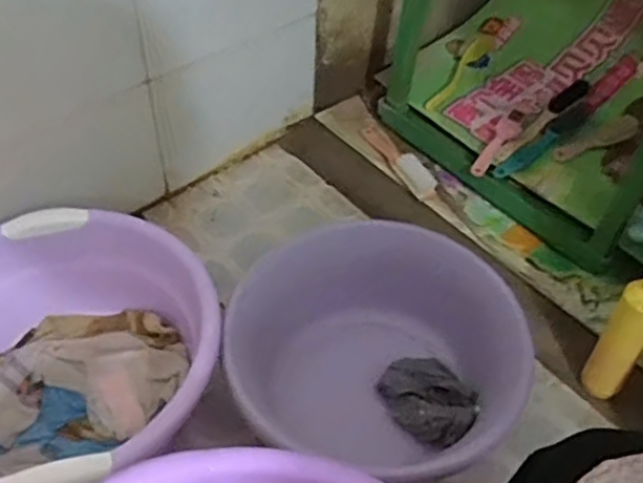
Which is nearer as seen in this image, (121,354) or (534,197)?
(121,354)

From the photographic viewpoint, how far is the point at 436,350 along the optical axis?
100.9 cm

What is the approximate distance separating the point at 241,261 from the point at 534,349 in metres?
0.441

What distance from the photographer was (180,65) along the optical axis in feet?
3.664

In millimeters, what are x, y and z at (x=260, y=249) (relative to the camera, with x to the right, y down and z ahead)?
(-95, 12, 1091)

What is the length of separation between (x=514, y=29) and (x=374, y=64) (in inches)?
11.55

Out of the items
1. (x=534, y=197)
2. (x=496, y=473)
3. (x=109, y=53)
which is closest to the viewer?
(x=496, y=473)

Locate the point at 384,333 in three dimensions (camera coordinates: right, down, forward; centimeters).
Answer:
(9.0, 13.2, 101.9)

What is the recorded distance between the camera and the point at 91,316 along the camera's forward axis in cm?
98.4

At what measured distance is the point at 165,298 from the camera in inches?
37.41

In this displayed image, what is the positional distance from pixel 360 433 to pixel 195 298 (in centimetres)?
38.7

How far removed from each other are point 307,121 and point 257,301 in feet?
1.274

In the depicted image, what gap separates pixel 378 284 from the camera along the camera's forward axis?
978mm

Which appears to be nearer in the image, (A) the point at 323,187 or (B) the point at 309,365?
(B) the point at 309,365

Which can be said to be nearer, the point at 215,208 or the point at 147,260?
the point at 147,260

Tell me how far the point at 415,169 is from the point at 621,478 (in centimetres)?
85.3

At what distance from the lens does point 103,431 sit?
0.863 m

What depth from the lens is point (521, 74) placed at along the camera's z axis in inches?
49.66

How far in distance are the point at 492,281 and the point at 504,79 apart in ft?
1.654

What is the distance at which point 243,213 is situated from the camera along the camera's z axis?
3.826ft

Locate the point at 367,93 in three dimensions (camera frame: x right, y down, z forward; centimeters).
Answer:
(8.4, -26.9, 129.0)

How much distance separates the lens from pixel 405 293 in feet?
3.194

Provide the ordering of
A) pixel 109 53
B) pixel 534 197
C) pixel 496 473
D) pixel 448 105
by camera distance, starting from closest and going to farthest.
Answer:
pixel 496 473 < pixel 109 53 < pixel 534 197 < pixel 448 105
